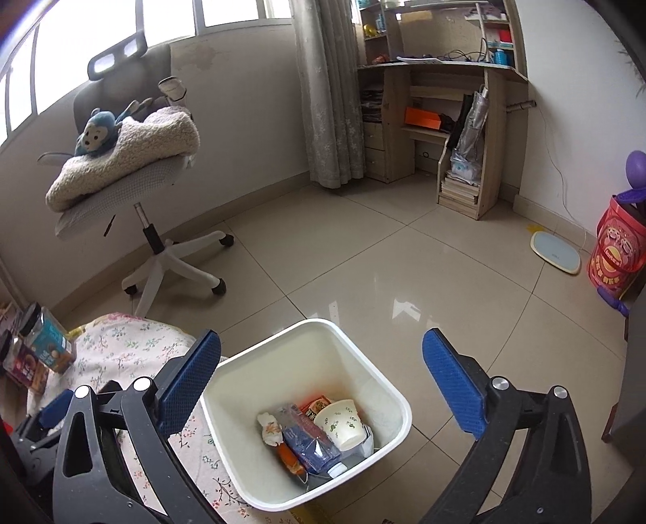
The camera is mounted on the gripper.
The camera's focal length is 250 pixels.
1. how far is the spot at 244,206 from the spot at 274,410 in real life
About 114.7 cm
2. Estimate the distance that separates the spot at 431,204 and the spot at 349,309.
About 75.3 cm
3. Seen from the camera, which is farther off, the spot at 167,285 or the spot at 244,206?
The spot at 244,206
